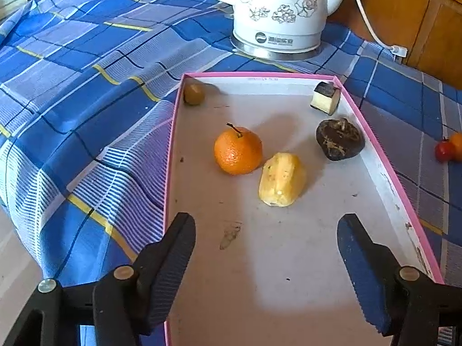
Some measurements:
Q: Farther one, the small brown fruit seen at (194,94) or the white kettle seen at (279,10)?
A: I think the white kettle.
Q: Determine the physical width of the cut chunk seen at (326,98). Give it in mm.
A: 32 millimeters wide.
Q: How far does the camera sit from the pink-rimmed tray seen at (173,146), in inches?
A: About 9.1 inches from the camera.
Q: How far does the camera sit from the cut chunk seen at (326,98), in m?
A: About 0.302 meters.
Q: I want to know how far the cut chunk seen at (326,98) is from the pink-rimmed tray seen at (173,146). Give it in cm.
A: About 17.2 centimeters apart.
